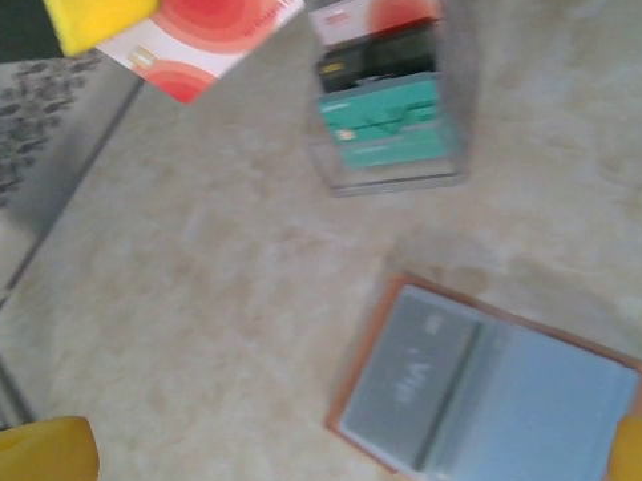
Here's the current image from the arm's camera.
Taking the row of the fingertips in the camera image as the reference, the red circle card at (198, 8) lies above it.
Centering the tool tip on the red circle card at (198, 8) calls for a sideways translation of 0.056 meters left.
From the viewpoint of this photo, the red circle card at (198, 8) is 0.189 meters away.
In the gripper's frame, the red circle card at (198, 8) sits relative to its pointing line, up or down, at 0.068 meters up.
